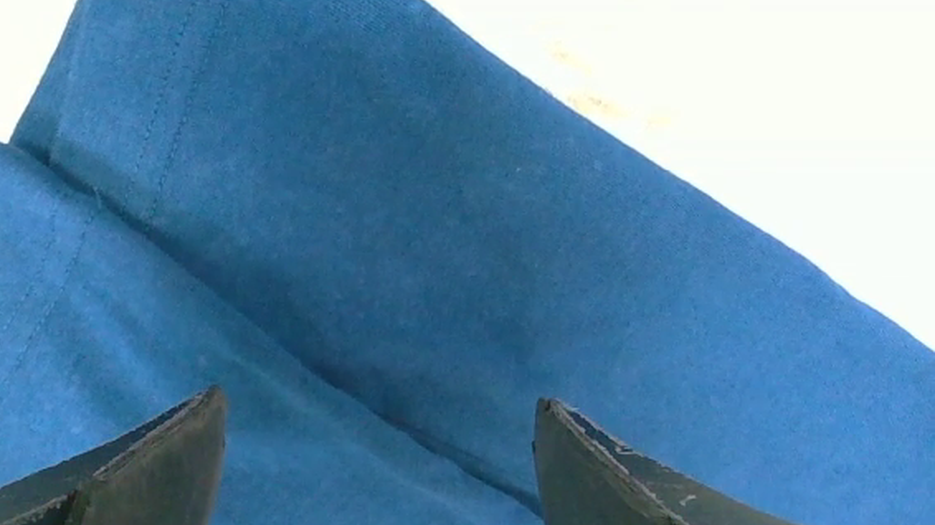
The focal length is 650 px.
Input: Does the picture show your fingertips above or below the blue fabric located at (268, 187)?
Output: Below.
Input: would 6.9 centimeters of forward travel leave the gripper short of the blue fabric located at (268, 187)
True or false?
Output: False.
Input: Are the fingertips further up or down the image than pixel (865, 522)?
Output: Up.
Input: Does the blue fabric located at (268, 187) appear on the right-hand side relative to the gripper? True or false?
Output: False.
